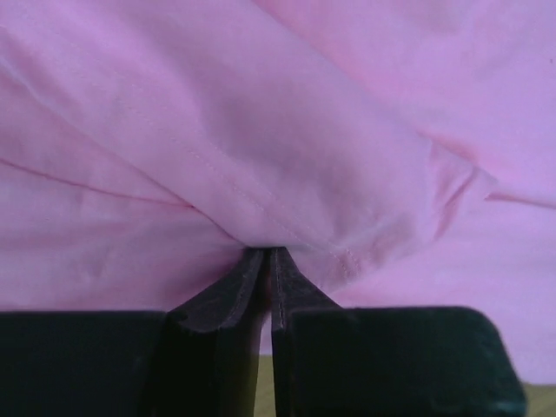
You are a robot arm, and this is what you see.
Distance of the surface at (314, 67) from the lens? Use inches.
Its depth is about 4.7 in.
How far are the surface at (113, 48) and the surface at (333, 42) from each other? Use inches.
Best guess: 2.9 in.
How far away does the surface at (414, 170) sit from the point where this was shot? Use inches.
5.5 in or so.
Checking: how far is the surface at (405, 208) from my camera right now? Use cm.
It's roughly 14.1 cm from the lens.
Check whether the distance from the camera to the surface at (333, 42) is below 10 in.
Yes.
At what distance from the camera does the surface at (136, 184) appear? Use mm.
118 mm, roughly.
